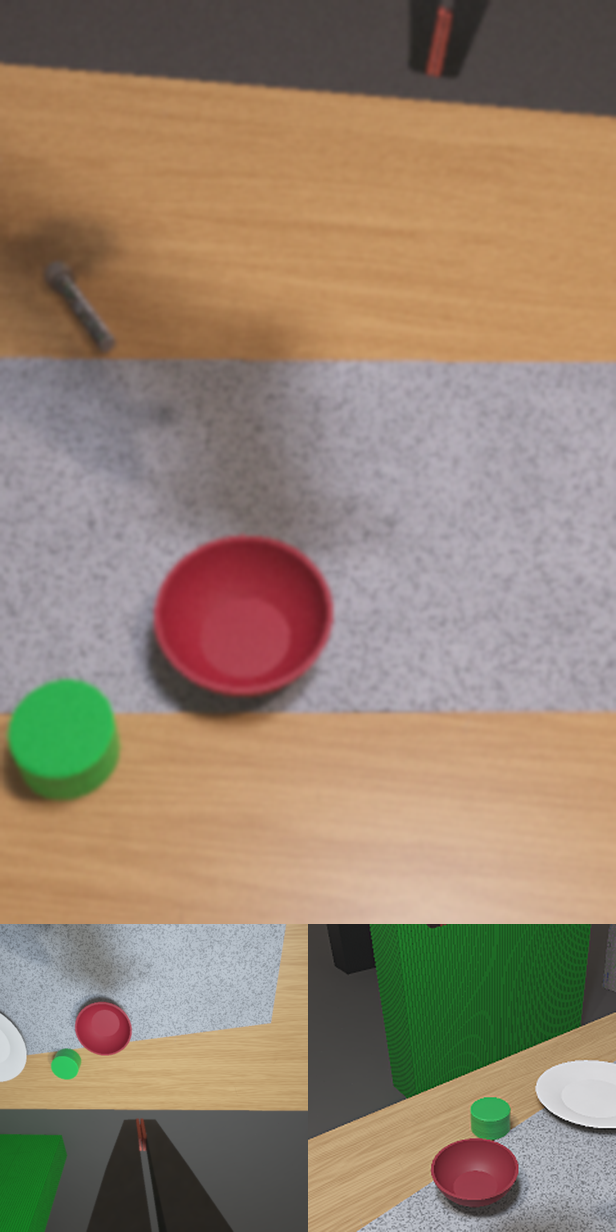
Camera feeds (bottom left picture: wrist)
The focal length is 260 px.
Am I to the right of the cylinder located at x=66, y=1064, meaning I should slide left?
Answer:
yep
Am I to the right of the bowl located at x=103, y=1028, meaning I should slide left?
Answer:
yep
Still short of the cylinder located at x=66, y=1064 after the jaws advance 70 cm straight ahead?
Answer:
nope
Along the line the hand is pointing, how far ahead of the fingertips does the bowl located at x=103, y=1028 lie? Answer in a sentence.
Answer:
Only counting the approach direction, the bowl located at x=103, y=1028 is forward of the fingertip plane by 0.31 m.
